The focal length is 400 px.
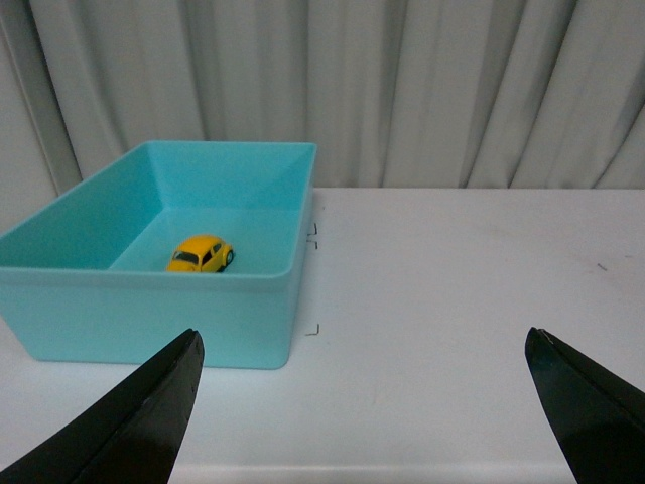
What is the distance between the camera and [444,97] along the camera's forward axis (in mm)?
574

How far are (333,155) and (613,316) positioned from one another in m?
0.411

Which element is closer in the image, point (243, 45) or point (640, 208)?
point (243, 45)

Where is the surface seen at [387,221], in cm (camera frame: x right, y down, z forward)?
(9.7, -3.9, 59.7)

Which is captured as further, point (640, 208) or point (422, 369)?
point (640, 208)

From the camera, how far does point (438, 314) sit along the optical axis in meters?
0.414

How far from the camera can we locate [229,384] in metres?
0.332

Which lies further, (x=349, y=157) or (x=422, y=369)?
(x=349, y=157)

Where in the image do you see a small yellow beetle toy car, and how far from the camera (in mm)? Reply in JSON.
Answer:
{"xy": [200, 253], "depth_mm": 407}

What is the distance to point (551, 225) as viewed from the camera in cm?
59.6

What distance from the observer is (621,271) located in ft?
1.612

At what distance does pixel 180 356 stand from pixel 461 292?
1.337ft

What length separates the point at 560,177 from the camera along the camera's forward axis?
0.638 meters

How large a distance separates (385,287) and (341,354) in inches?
4.49

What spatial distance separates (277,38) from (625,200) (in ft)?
2.027

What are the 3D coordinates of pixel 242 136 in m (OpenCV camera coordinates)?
(-0.120, -0.167, 0.605)

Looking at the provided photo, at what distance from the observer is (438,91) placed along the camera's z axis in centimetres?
56.9

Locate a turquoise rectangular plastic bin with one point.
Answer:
[152,321]

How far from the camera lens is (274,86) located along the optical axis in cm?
56.8
